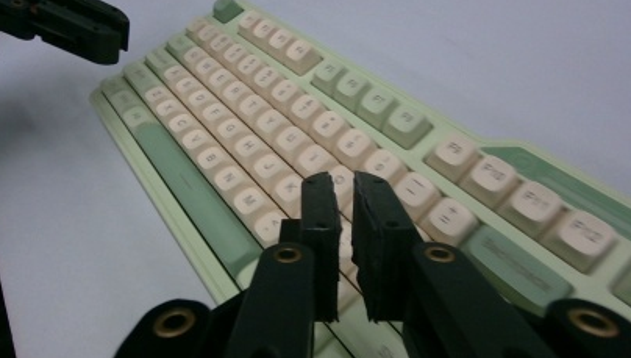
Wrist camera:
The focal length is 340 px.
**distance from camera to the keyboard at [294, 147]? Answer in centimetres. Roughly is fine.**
18cm

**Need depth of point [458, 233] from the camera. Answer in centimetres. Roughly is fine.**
14cm

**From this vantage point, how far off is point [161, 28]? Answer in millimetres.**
328mm

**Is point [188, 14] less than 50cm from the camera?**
yes

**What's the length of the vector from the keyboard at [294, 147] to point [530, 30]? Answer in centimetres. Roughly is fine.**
20cm

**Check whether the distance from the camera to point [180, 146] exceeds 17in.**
no

